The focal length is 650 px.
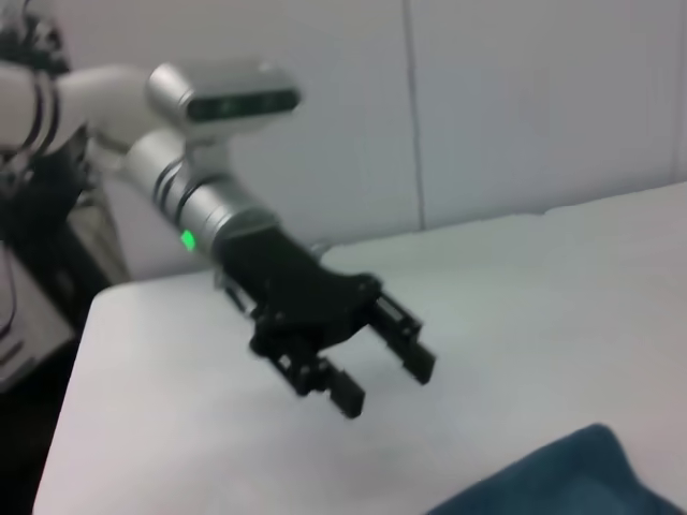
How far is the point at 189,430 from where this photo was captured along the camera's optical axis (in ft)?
1.751

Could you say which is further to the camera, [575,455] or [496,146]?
[496,146]

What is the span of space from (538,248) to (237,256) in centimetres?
47.7

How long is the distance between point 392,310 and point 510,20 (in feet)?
1.793

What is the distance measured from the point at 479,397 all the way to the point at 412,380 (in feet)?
0.200

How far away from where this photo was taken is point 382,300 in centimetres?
41.3

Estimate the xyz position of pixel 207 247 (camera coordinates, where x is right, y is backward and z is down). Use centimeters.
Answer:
(-9.3, -42.6, -0.9)

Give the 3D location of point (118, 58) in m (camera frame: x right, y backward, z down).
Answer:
(-0.256, -0.727, -0.224)

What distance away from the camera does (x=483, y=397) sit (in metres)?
0.527

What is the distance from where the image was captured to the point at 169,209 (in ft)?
1.467

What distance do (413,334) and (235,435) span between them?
0.197 m

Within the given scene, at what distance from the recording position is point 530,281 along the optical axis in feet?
2.325

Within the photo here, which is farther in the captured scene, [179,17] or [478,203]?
[478,203]

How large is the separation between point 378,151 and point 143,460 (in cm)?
48.5

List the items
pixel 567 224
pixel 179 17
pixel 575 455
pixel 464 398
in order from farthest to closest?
pixel 567 224 → pixel 179 17 → pixel 464 398 → pixel 575 455

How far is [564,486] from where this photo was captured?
41.6cm

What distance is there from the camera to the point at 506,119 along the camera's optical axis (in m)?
0.861

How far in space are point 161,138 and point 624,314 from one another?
447 millimetres

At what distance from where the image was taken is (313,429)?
51.4cm

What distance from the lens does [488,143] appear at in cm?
86.9

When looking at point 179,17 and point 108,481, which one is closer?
point 108,481

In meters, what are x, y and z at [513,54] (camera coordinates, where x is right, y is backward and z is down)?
(0.207, -0.829, -0.262)

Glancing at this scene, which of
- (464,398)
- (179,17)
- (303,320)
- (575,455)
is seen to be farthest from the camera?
(179,17)
